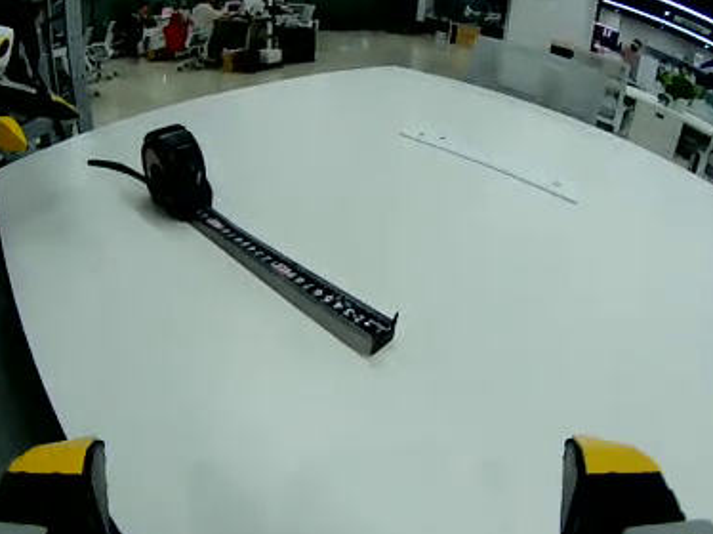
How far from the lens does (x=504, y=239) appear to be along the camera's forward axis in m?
0.404

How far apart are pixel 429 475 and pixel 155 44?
621.0 centimetres

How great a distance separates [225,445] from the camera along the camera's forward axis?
20.5 centimetres

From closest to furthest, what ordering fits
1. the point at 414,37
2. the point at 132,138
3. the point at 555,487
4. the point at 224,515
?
1. the point at 224,515
2. the point at 555,487
3. the point at 132,138
4. the point at 414,37

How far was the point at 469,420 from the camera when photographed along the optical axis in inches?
9.15

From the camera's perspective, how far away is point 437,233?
400mm

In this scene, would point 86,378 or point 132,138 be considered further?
point 132,138

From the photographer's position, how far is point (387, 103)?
0.792 m

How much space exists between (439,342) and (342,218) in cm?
17.9

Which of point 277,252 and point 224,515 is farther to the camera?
point 277,252

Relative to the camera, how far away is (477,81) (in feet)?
3.993

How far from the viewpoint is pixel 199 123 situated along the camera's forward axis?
2.089 ft

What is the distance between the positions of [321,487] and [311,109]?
675 millimetres

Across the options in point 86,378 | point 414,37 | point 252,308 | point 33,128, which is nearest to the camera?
point 86,378

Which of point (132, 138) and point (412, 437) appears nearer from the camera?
point (412, 437)

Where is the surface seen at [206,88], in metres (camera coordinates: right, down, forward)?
(-1.491, -1.792, 3.571)

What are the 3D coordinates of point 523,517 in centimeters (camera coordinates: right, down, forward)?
(9.4, 13.9, 17.9)

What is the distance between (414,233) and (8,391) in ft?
1.256

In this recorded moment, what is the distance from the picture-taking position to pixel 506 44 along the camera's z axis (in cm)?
112.8

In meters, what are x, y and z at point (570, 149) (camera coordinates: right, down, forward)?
(0.430, -0.229, 0.699)

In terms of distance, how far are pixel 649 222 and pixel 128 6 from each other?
7.028m

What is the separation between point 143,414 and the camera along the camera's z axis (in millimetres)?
211

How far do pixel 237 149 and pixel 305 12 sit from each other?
5.154 metres
